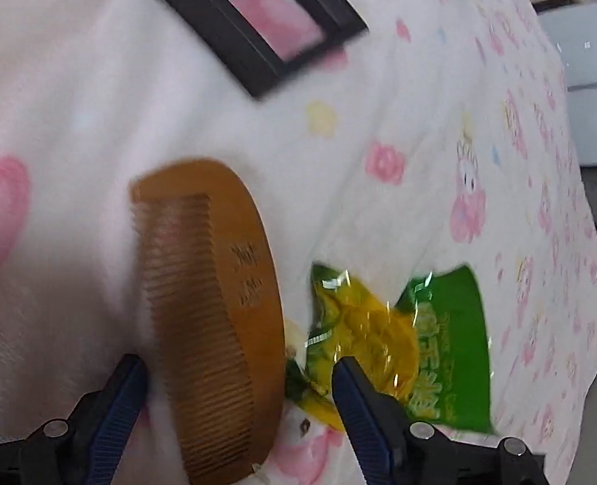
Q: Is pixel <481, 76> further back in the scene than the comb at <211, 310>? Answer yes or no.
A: Yes
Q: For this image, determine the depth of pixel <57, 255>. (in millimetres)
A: 75 mm
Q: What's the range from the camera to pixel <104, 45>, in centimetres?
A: 8 cm
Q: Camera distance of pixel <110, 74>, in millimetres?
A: 85 mm
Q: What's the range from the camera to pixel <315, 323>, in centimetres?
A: 14 cm
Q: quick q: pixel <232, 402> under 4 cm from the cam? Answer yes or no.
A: No
